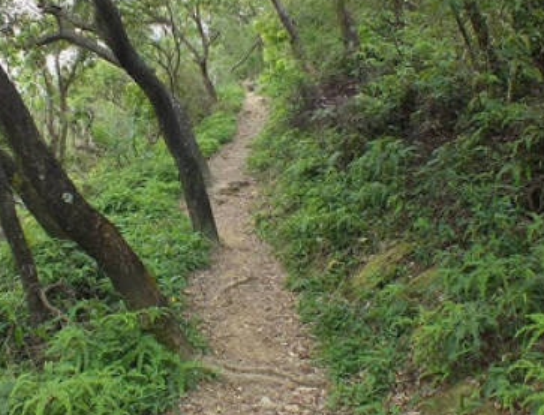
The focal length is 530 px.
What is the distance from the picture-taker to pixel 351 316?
242 inches

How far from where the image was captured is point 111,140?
17.7 meters

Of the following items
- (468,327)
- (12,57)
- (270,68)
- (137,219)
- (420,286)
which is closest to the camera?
(468,327)

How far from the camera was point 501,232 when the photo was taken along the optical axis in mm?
5580

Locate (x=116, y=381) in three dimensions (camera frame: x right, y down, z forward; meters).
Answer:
(-1.37, 1.48, 4.62)

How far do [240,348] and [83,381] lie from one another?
205cm

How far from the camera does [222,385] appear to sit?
5293 millimetres

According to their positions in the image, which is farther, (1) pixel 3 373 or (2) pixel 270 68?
(2) pixel 270 68

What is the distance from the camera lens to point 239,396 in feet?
16.9

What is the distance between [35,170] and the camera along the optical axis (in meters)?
5.03

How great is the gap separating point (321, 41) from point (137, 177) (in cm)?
649

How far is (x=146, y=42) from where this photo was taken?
56.6ft

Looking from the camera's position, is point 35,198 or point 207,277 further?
point 207,277

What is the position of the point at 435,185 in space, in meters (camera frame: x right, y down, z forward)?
(1.90, -0.32, 6.85)

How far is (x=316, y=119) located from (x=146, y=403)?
26.6 feet

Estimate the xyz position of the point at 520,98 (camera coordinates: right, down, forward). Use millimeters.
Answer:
(2996, -1404, 7045)

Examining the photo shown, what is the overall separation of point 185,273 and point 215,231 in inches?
58.3

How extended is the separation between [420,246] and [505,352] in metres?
1.83

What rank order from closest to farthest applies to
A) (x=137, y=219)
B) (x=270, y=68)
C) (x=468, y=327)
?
(x=468, y=327)
(x=137, y=219)
(x=270, y=68)

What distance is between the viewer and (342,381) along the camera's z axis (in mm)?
5280

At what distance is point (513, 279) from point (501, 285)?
11cm

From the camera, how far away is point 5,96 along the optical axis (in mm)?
4688

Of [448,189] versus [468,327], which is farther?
[448,189]
